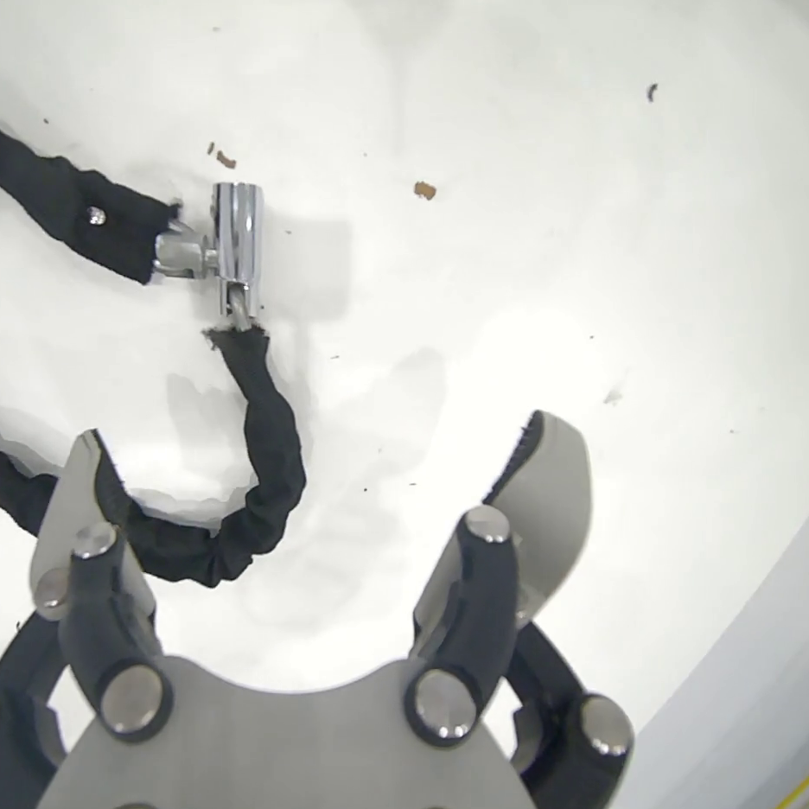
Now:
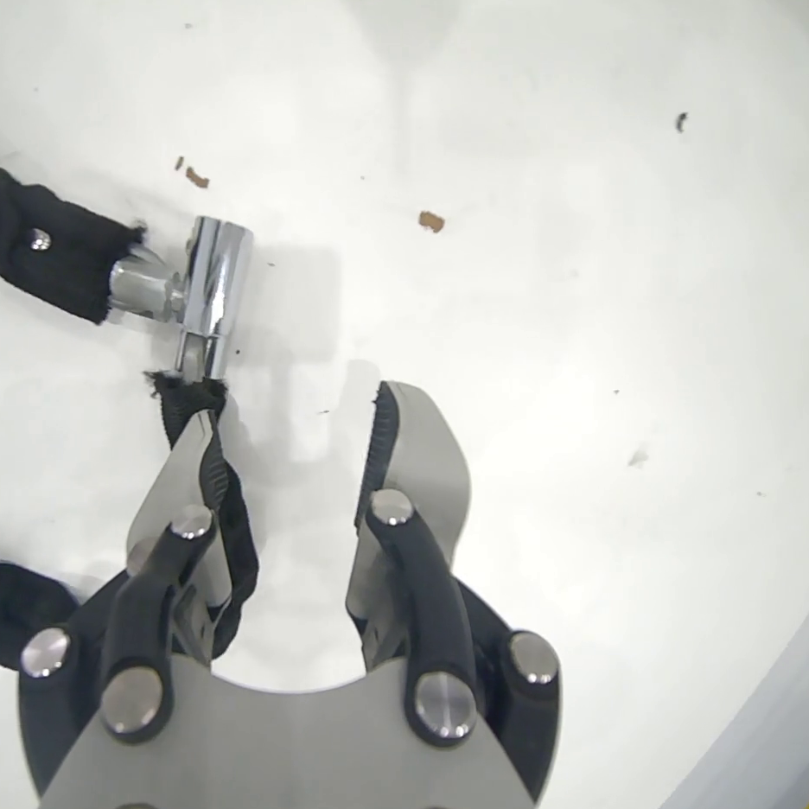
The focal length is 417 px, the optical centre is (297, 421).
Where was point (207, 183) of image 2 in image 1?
[234, 164]
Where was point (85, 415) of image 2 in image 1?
[140, 360]
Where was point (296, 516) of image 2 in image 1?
[313, 444]
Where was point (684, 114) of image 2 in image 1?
[654, 85]
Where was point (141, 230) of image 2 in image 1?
[177, 206]
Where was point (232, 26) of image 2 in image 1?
[252, 24]
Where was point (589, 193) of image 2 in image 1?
[567, 159]
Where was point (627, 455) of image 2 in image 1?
[603, 394]
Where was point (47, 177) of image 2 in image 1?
[100, 163]
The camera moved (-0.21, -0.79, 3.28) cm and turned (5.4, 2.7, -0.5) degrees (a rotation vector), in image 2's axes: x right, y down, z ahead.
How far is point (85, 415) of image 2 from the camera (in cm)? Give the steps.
In image 1: (140, 360)
Lens distortion: small
With the camera's turn undone = (140, 360) rotated by (-5.4, -2.7, 0.5) degrees = (119, 397)
Disparity in x = 119 - 85 = 34 px
Pixels from centre = 119 - 297 = -178 px
Depth = (focal length * move right - pixels from centre * move ahead) / disparity = (417 * (-0.21) - (-178) * 3.28) / 34 = (-87.57 - (-583.84)) / 34 = 496.27 / 34 = 14.6 cm
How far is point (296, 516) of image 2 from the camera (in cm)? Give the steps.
In image 1: (313, 444)
Lens distortion: small
With the camera's turn undone = (313, 444) rotated by (-5.4, -2.7, 0.5) degrees = (293, 484)
Disparity in y = 484 - 516 = -32 px
Pixels from centre = 484 - 421 = 63 px
Depth = (focal length * move down - pixels from centre * move ahead) / disparity = (417 * (-0.79) - 63 * 3.28) / (-32) = (-329.43 - 206.64) / (-32) = -536.07 / (-32) = 16.8 cm
